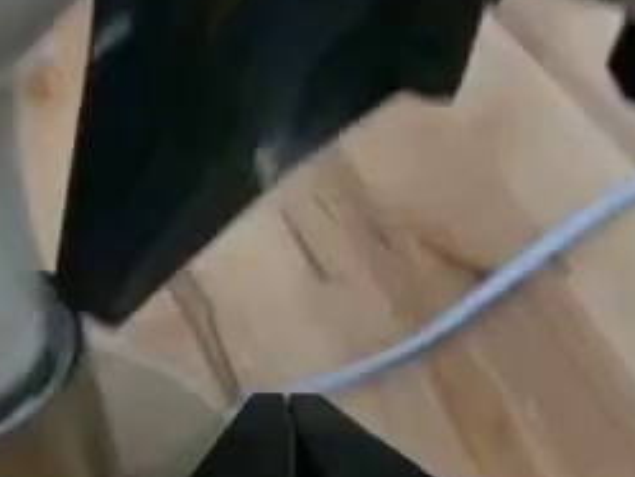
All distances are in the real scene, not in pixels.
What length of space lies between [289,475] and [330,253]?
180 mm

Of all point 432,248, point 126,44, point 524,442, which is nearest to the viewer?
point 126,44

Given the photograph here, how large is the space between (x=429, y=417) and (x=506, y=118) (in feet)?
0.437

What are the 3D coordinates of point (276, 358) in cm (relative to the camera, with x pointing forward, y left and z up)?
(22.8, 1.2, -3.3)

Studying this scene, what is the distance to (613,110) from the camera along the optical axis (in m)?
0.314

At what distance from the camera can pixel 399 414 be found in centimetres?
21.6

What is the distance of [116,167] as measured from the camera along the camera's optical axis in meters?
0.125

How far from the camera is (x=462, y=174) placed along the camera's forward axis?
0.938ft

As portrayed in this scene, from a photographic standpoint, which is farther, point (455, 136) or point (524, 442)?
point (455, 136)

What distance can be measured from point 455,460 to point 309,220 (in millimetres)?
93

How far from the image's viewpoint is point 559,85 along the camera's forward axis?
0.325 metres

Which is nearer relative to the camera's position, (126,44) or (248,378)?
(126,44)

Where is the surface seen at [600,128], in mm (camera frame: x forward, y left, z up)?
(306, -98, 38)

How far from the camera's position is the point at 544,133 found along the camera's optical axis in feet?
0.994

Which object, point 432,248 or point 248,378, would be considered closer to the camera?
point 248,378

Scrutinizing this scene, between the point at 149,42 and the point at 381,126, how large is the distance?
0.177 metres

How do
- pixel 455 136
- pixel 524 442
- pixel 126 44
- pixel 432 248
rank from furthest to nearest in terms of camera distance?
1. pixel 455 136
2. pixel 432 248
3. pixel 524 442
4. pixel 126 44

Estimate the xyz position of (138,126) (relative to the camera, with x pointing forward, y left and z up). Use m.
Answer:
(0.128, 0.028, 0.017)

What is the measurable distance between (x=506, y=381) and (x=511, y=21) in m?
0.184

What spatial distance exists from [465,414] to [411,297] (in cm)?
4.2

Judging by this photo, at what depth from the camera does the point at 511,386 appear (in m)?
0.225

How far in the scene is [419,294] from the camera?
9.72 inches

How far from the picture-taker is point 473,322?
0.786ft
